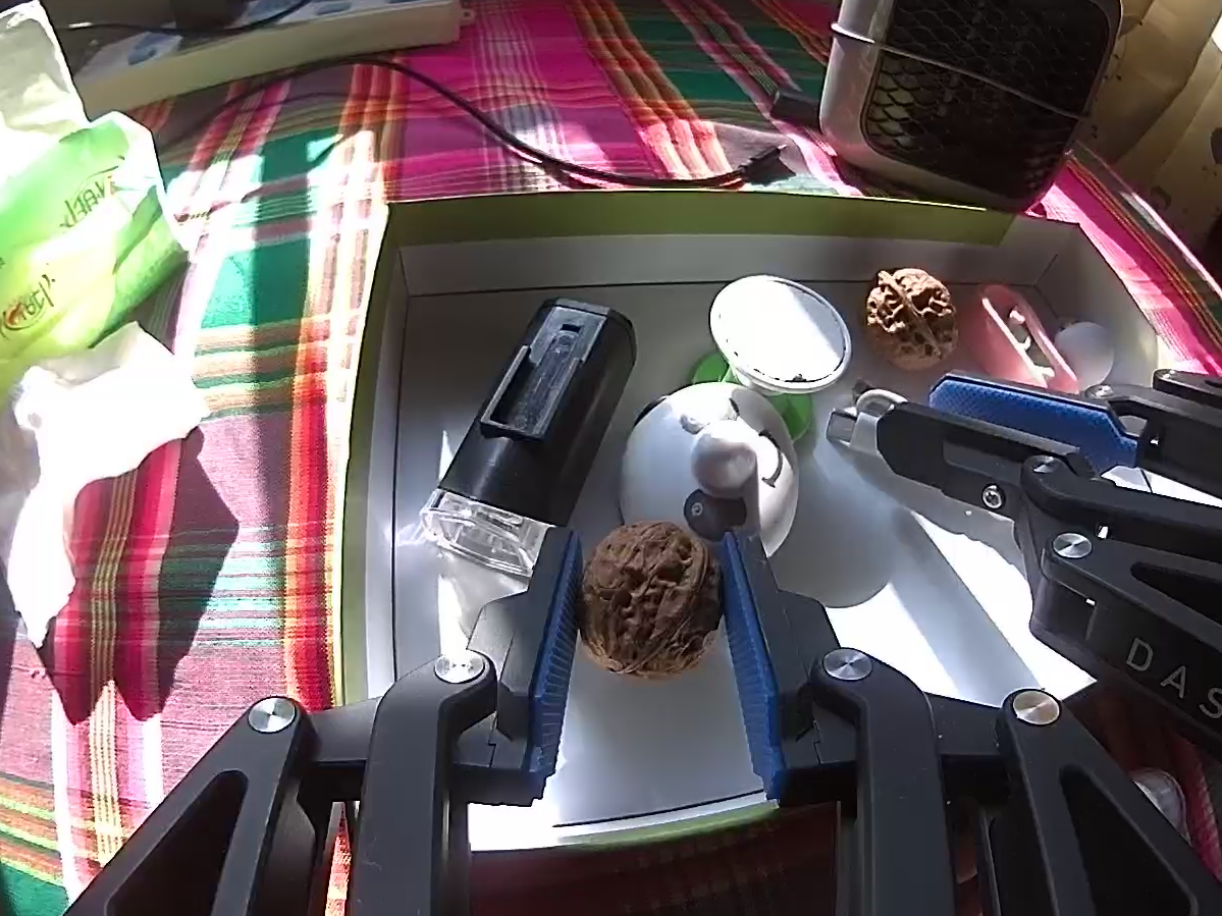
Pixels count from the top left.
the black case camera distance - 5 inches
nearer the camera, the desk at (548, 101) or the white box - the white box
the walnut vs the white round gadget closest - the walnut
